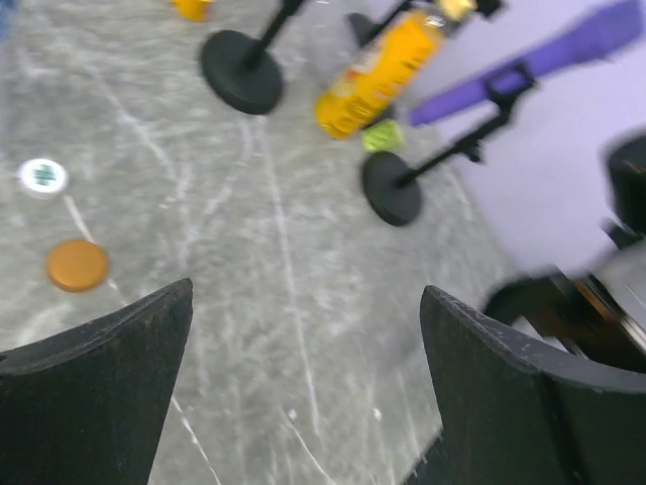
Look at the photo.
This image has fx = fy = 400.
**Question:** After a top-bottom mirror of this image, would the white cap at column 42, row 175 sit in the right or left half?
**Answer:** left

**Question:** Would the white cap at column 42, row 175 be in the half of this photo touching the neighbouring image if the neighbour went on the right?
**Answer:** no

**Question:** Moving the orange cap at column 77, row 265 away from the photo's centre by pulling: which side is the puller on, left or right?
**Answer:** left

